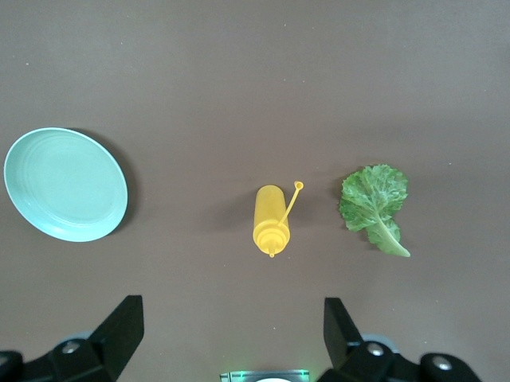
Query: Which way should the camera pan to push the leaf out of the frame as quickly as possible: right or left?
Result: left
Query: If this photo were flipped vertically, would the leaf appear on the right or left side of the gripper?
Result: right
